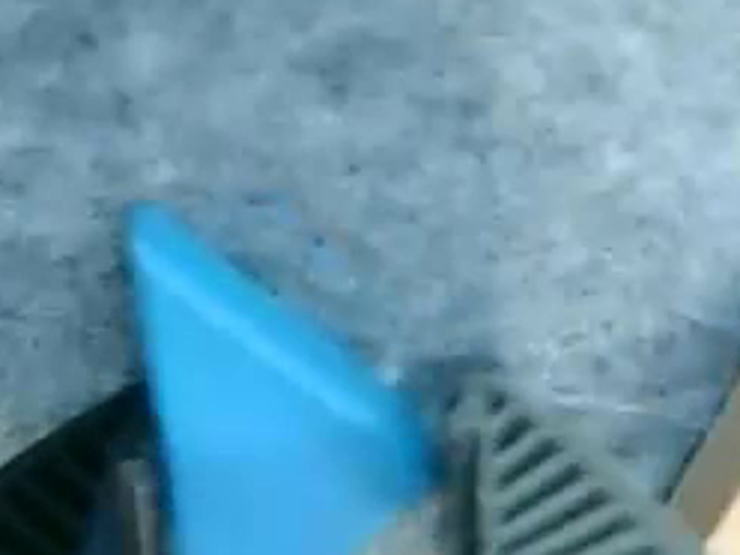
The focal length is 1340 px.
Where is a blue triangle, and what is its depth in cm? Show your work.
Position in the image: (249, 428)
Edges: (159, 441), (416, 403)
Size in the image = √((416 − 159)² + (441 − 403)²) = 260 px
True size ≈ 2.4 cm
Depth = focal length × true size / size in the image = 1340 × 2.4 / 260 = 12.4 cm
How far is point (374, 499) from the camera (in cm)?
12.4
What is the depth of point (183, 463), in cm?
12.1
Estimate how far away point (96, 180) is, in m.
0.119
